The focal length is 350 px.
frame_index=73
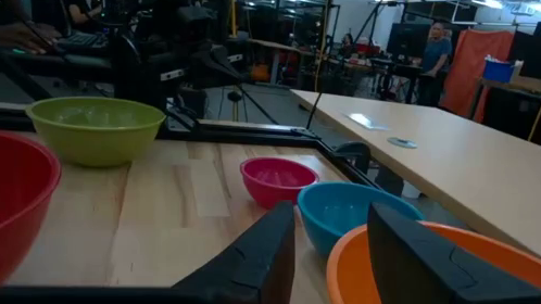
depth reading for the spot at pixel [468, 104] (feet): 12.0
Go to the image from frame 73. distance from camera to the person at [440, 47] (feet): 13.5
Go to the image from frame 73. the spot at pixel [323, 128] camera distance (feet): 4.0
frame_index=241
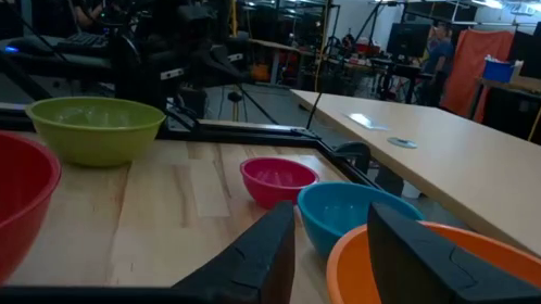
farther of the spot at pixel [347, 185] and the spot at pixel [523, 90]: spot at pixel [523, 90]
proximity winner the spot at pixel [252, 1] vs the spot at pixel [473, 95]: spot at pixel [473, 95]
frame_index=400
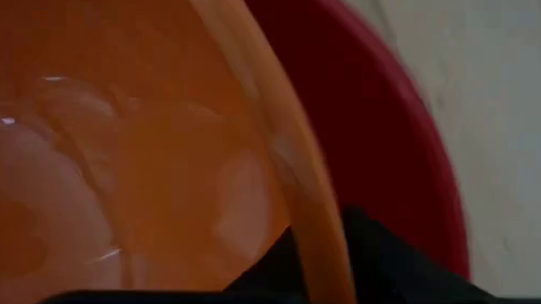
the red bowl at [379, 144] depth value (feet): 0.4
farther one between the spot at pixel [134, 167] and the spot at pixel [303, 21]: spot at pixel [134, 167]
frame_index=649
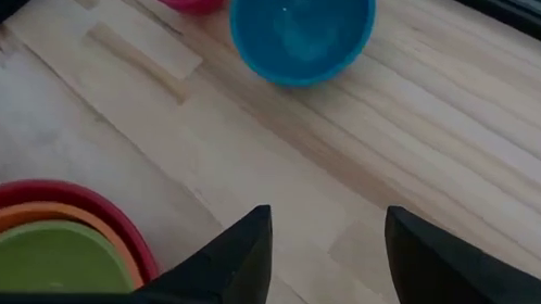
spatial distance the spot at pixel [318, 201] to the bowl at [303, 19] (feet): 0.7
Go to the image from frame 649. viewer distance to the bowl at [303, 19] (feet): 1.4
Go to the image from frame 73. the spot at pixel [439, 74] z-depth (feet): 13.4
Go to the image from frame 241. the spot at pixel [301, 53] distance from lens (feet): 17.1
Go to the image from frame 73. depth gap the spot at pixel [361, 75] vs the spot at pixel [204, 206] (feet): 14.6
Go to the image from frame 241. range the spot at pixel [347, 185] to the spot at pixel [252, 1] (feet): 17.7
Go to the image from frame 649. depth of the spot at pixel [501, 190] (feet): 1.1
